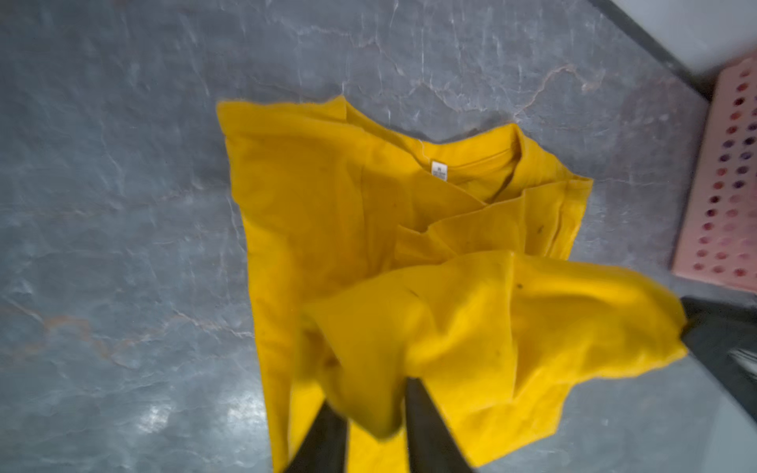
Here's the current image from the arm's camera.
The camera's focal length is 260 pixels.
Measure the gap from the fingertips to the yellow t-shirt near [356, 225]. Round it. Don't use digits. nine centimetres
